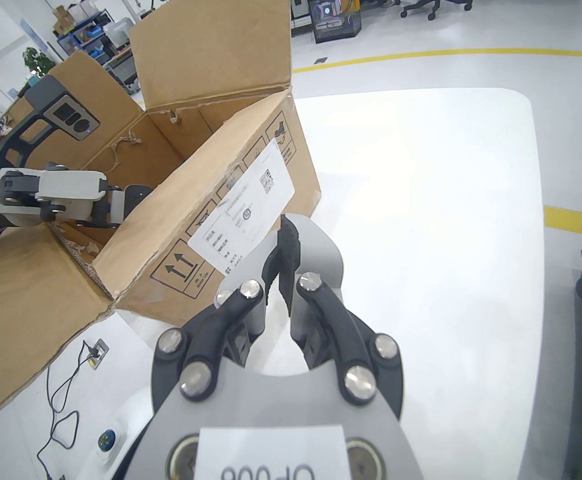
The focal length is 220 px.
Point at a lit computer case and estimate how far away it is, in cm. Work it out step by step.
Pixel: (334, 19)
Edge pixels: (311, 22), (361, 17)
Size in pixels = sqrt((361 - 311)^2 + (22 - 17)^2) = 50 px
Real size: about 51.4 cm
Distance from the camera = focal length * real size / size in pixels = 220 * 51.4 / 50 = 226.2 cm
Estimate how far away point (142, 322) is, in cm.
32.3
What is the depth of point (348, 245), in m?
0.28
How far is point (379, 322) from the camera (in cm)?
21.7
